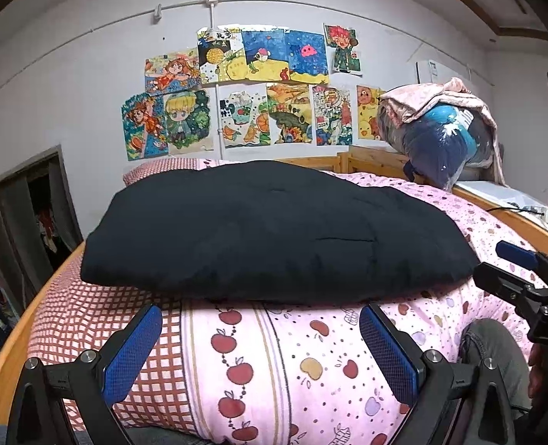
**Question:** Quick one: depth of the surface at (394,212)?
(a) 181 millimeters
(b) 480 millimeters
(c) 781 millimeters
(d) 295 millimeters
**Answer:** d

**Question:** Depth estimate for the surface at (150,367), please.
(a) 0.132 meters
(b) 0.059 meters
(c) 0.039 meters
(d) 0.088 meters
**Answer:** a

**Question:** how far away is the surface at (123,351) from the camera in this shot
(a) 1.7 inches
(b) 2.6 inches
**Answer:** b

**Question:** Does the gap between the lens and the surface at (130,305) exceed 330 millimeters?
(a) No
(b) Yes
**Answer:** a

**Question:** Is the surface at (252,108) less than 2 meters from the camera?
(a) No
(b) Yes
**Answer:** b

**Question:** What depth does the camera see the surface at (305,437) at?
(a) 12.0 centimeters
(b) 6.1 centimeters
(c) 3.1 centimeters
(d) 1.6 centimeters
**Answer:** a

